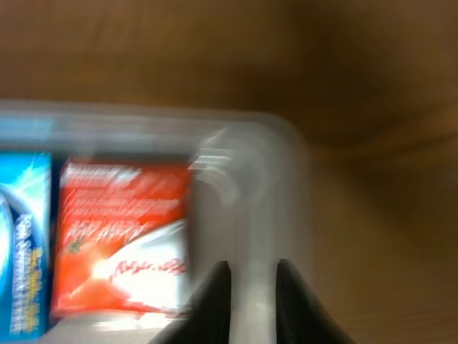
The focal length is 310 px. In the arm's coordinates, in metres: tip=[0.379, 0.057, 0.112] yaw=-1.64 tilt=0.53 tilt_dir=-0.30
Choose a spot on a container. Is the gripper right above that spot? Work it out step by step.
Container: pixel (241, 146)
Spot straight below the gripper: (231, 237)
Offset right in the image ≈ 0.007 m
Offset up in the image ≈ 0.063 m
Image right, in the arm's axes = (cos(yaw), sin(yaw)) = (cos(-1.64), sin(-1.64)) = (-0.069, -0.998)
Image up, in the arm's axes = (-sin(yaw), cos(yaw)) = (0.998, -0.069)
Move = offset right * image right + offset up * image up = 0.007 * (-0.069, -0.998) + 0.063 * (0.998, -0.069) = (0.062, -0.011) m
New position = tip + move = (0.379, 0.057) + (0.062, -0.011) = (0.441, 0.046) m
Distance to move = sqrt(0.062^2 + (-0.011)^2) = 0.063 m
Lined up (within 0.02 m)? 0.063 >= 0.02, so no
